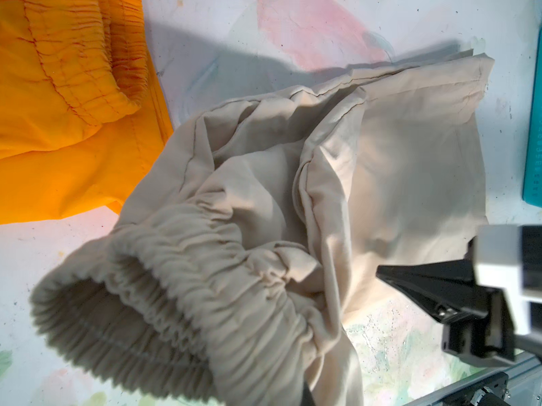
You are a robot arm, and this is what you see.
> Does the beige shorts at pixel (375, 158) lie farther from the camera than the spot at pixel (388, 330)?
no
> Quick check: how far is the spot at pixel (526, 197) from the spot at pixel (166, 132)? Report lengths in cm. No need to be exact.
62 cm
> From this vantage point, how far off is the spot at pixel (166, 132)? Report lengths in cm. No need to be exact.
21 cm
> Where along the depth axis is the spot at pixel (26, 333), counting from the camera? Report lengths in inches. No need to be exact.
8 in
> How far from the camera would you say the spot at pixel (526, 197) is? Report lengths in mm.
435 mm
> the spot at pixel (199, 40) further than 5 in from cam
yes
